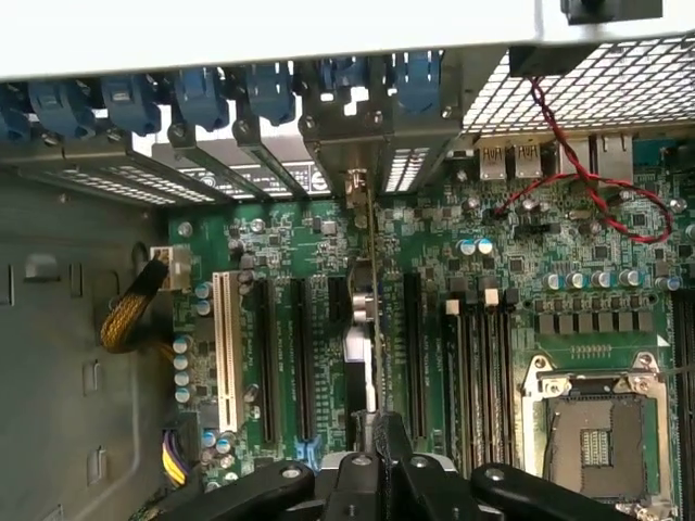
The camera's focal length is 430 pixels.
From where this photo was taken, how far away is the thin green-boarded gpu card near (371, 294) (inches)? It's about 7.0 inches away.
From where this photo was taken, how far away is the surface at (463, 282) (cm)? Its depth is about 23.1 centimeters.
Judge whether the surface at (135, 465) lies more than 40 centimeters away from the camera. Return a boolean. false
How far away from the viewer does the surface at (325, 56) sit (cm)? Close to 8.8 centimeters.
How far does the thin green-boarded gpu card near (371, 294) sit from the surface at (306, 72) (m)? Roughly 0.090 meters in a straight line.
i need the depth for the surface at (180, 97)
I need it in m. Roughly 0.117 meters from the viewpoint.
